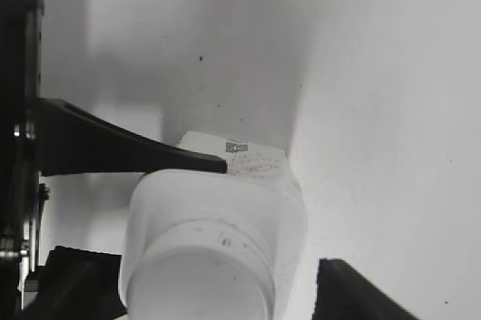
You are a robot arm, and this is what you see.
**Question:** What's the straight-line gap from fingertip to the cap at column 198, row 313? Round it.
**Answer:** 1 cm.

